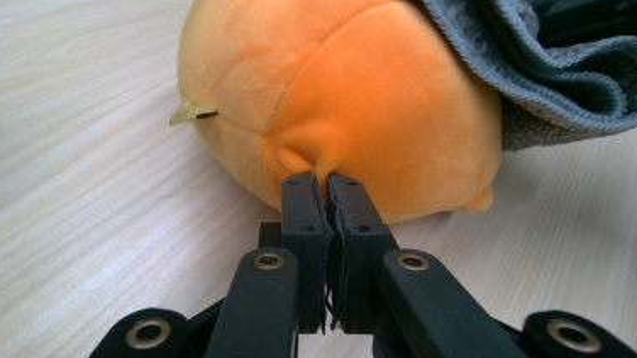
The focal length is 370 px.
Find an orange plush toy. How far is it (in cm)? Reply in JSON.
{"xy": [329, 85], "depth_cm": 11.5}
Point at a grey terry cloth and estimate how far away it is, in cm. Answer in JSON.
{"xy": [571, 89], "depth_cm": 12.5}
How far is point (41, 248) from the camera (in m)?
0.15
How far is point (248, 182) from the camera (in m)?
0.13
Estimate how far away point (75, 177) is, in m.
0.17
